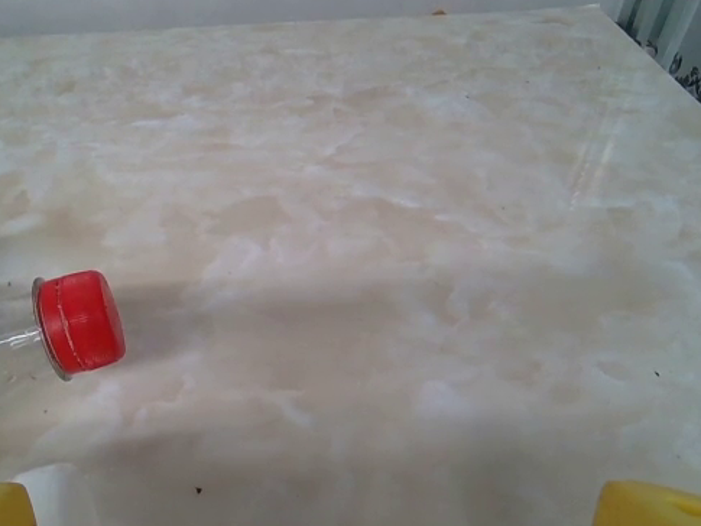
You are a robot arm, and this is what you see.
<question>If you stretched a string from the point at 247,127 straight to the point at 51,16, how long would it be (mm)?</question>
<answer>213</answer>
<question>I want the one farther from the camera, the point at 51,16 or the point at 247,127.</question>
<answer>point at 51,16</answer>
<question>What's the straight distance from the point at 603,513 over to the point at 271,152 (mm)?</question>
<answer>240</answer>
<question>Is the point at 3,33 more than 190 mm from where the picture was taken? (Y/N)</question>
<answer>Y</answer>
<question>What's the camera depth reading for the point at 122,444 (mm)?</question>
<answer>174</answer>
<question>Depth of the point at 271,152 from the viewer (mm)?</question>
<answer>295</answer>
<question>What depth does the camera see the point at 603,513 at (mm)?</question>
<answer>93</answer>
<question>Need depth of the point at 265,415 from the camera. (Unit: mm)</question>
<answer>184</answer>
